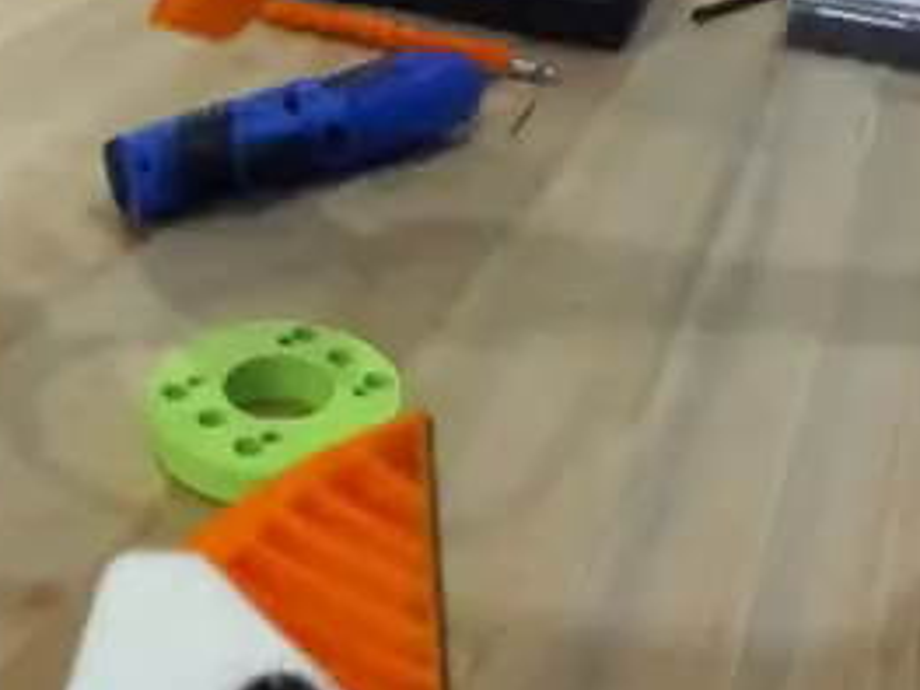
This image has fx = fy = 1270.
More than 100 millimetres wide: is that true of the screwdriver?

no

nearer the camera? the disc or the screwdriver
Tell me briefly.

The disc is nearer the lens.

